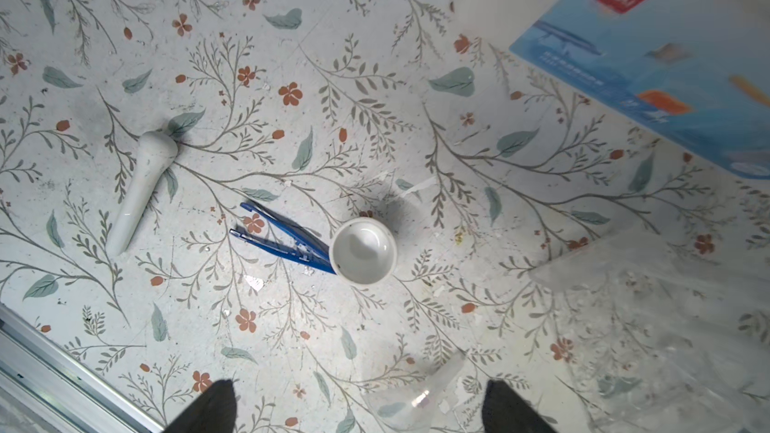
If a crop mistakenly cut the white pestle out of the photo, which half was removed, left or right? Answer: left
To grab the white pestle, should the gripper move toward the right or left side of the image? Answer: left
